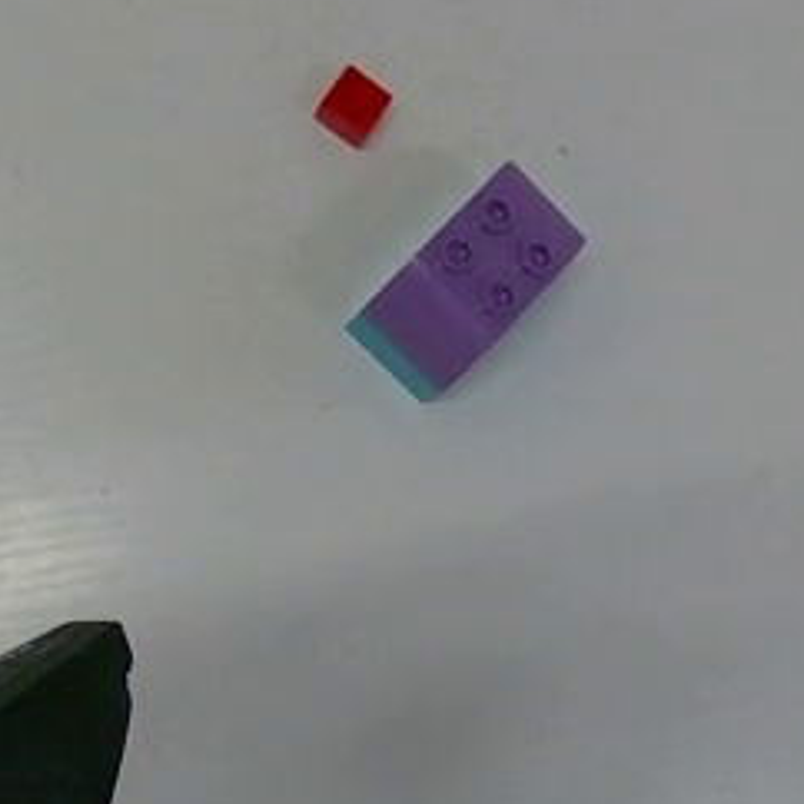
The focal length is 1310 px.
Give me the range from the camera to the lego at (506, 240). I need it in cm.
35.3 cm
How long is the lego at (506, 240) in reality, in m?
0.064 m
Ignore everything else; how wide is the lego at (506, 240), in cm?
3.1 cm
